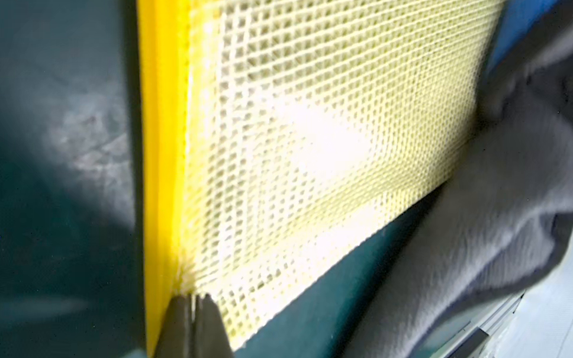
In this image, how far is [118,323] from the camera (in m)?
0.088

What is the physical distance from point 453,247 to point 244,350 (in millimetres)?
98

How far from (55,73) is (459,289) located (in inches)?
7.11

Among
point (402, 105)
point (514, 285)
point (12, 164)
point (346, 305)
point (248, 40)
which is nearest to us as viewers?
point (12, 164)

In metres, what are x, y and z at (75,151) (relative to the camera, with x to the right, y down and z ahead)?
(-0.034, -0.004, 0.060)

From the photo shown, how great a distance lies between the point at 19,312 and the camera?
67 mm

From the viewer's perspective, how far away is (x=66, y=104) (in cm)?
5.5

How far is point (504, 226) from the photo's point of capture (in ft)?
0.613

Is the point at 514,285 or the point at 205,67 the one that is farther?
the point at 514,285

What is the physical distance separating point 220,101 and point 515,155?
0.152m

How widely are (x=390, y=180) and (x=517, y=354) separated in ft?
2.112

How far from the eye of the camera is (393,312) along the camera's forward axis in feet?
0.628

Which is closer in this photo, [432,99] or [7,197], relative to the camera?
[7,197]

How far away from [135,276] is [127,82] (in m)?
0.042

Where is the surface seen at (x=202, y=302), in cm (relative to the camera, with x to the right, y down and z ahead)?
(-2.0, 2.6, 9.8)

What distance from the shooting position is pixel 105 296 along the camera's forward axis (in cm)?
8.1

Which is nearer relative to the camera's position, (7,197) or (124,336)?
(7,197)

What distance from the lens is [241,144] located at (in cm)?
8.9

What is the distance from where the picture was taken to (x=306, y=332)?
16.9cm

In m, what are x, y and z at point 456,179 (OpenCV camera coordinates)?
(0.072, -0.002, 0.199)

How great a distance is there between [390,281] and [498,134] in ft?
0.247

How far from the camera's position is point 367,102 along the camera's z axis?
0.117 metres

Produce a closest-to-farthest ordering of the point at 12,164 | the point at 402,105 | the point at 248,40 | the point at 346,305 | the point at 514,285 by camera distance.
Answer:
the point at 12,164, the point at 248,40, the point at 402,105, the point at 346,305, the point at 514,285
